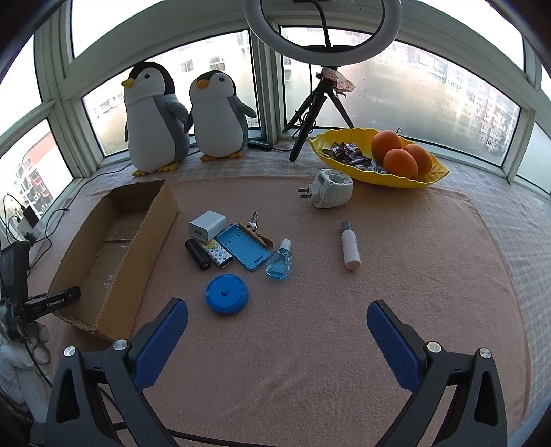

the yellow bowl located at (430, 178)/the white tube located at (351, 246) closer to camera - The white tube.
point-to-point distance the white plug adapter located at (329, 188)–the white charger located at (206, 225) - 7.0 inches.
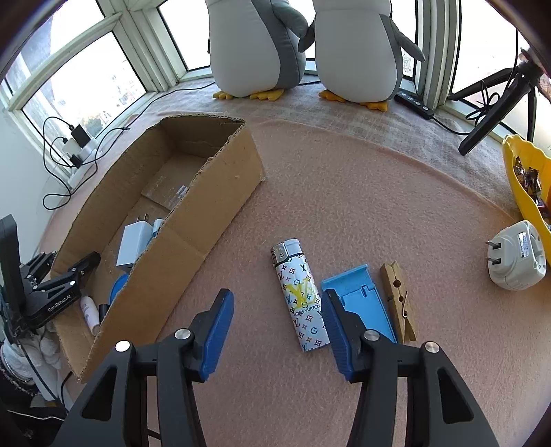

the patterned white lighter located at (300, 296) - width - 0.9 inches.
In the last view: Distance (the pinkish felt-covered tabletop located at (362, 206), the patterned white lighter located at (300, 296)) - 3.6 inches.
